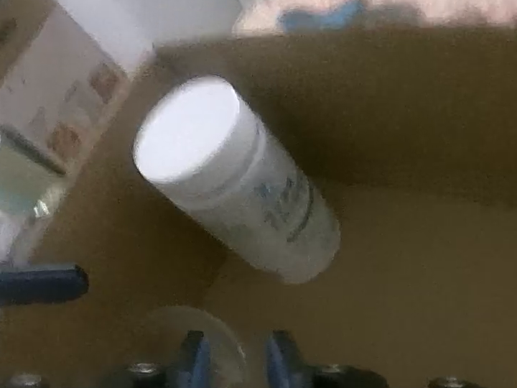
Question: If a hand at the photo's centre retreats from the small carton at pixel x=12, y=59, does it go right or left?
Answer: right

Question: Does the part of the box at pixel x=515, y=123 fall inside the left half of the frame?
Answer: no

